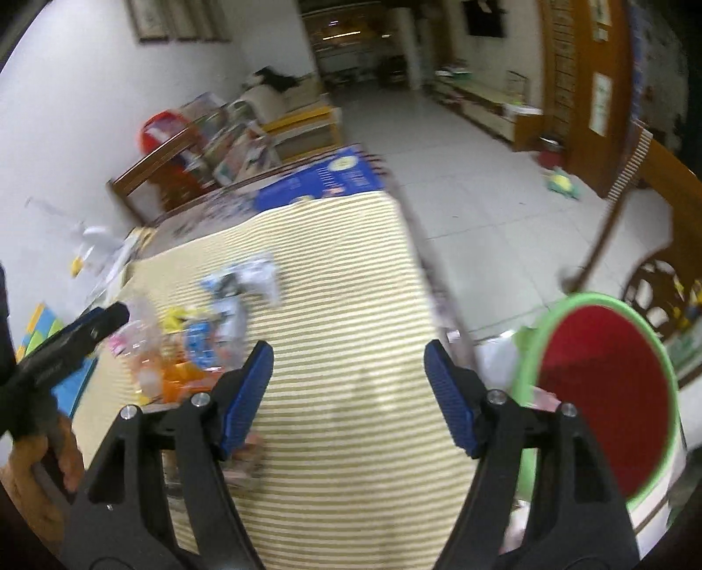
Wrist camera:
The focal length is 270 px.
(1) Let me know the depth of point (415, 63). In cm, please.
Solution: 343.8 cm.
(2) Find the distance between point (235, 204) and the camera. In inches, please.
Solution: 23.8 in.
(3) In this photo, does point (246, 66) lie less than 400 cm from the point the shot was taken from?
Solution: Yes.
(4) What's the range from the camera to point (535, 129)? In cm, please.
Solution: 169.9 cm.
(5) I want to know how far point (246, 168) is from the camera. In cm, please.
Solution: 138.6 cm.
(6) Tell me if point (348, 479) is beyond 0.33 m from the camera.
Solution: No.
